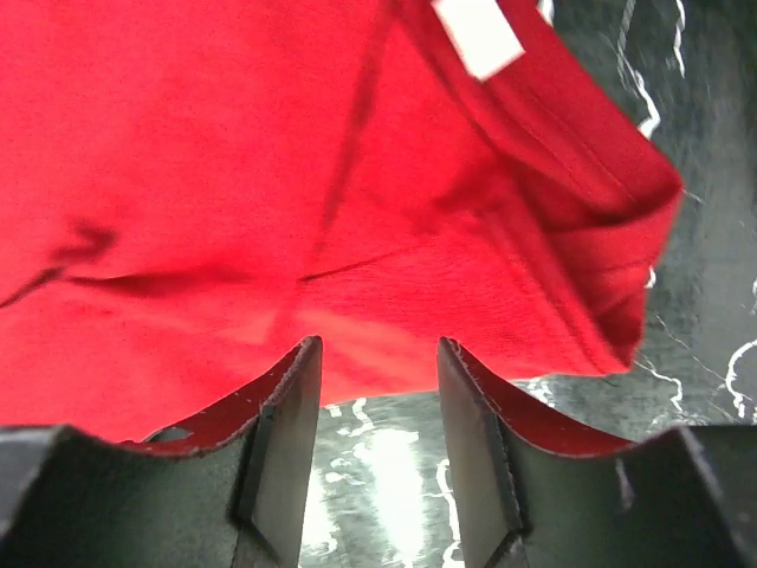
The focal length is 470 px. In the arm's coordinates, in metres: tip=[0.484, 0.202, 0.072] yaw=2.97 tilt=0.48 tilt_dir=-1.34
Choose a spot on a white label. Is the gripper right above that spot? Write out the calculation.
White label: pixel (476, 28)
Where the gripper would land: (398, 297)
Offset right in the image ≈ 0.023 m
Offset up in the image ≈ 0.094 m
Image right, in the arm's axes = (cos(yaw), sin(yaw)) = (cos(2.97), sin(2.97)) = (-0.985, 0.171)
Image up, in the arm's axes = (-sin(yaw), cos(yaw)) = (-0.171, -0.985)
Move = offset right × image right + offset up × image up = 0.023 × (-0.985, 0.171) + 0.094 × (-0.171, -0.985) = (-0.039, -0.089) m
Goal = tip + move = (0.484, 0.202) + (-0.039, -0.089) = (0.445, 0.113) m
Length of the move = √((-0.039)² + (-0.089)²) = 0.097 m
Lined up (within 0.02 m)? 0.097 ≥ 0.02, so no
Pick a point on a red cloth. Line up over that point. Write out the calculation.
Red cloth: pixel (297, 178)
Where the gripper would land: (398, 297)
Offset right in the image ≈ -0.039 m
Offset up in the image ≈ 0.045 m
Image right, in the arm's axes = (cos(yaw), sin(yaw)) = (cos(2.97), sin(2.97)) = (-0.985, 0.171)
Image up, in the arm's axes = (-sin(yaw), cos(yaw)) = (-0.171, -0.985)
Move = offset right × image right + offset up × image up = -0.039 × (-0.985, 0.171) + 0.045 × (-0.171, -0.985) = (0.031, -0.051) m
Goal = tip + move = (0.484, 0.202) + (0.031, -0.051) = (0.515, 0.151) m
Length of the move = √(0.031² + (-0.051)²) = 0.060 m
Already lined up (within 0.02 m)? 0.060 ≥ 0.02, so no
